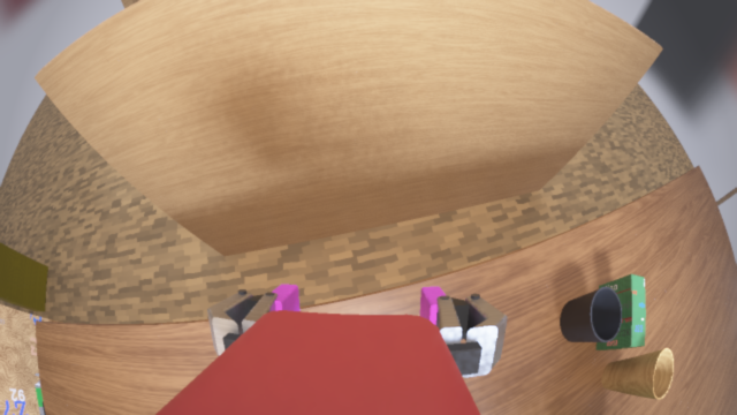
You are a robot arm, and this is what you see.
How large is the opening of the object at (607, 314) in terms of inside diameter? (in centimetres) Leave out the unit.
4.6
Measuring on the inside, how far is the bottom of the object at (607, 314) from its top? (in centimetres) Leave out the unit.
4.1
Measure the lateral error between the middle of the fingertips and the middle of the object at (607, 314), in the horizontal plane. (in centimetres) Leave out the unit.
21.0
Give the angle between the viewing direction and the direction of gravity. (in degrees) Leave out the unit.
26
